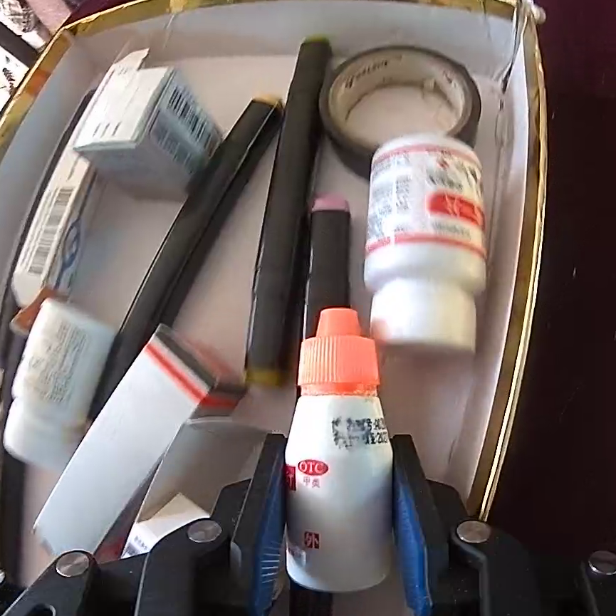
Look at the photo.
In terms of width, is the white pill bottle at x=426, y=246 smaller than 88 mm?
(A) Yes
(B) No
(A)
From the camera's view, to reach the white pill bottle, which way must the barcode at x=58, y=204 travel horizontally?
(A) left
(B) right
(B)
Please say whether the tape roll appears left or right of the barcode in the photo.
(A) left
(B) right
(B)
